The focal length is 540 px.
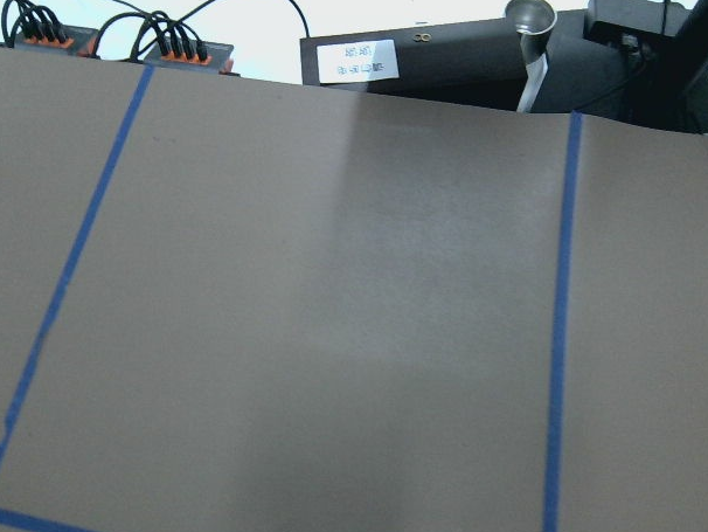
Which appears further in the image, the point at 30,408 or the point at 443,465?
the point at 30,408

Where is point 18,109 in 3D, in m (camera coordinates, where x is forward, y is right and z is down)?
(0.518, -0.324, -0.151)

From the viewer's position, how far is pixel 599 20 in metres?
0.545

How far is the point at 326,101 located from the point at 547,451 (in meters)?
0.350

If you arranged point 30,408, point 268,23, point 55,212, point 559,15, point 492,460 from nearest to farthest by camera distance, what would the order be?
point 492,460
point 30,408
point 55,212
point 559,15
point 268,23

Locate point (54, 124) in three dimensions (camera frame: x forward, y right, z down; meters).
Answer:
(0.510, -0.284, -0.134)

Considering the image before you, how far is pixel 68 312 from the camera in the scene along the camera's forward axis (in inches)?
17.38

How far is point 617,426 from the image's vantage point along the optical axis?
1.282 ft

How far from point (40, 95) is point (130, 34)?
0.630 ft

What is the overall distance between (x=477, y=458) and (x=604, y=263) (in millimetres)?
186

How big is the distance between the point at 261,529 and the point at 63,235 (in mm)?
296

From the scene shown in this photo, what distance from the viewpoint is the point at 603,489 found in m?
0.376

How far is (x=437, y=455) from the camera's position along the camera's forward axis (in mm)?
389

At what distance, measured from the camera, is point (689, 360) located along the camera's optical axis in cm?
40.5

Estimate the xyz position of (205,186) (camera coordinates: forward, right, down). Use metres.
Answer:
(0.478, -0.132, -0.070)

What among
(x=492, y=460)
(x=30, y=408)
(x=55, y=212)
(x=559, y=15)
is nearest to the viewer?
(x=492, y=460)

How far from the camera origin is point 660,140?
0.474m

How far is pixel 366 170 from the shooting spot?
0.476m

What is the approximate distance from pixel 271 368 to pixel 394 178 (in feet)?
0.633

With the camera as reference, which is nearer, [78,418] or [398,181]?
[78,418]

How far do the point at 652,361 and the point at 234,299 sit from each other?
12.82 inches

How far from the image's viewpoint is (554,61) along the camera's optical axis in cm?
54.7

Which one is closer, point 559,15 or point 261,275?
point 261,275
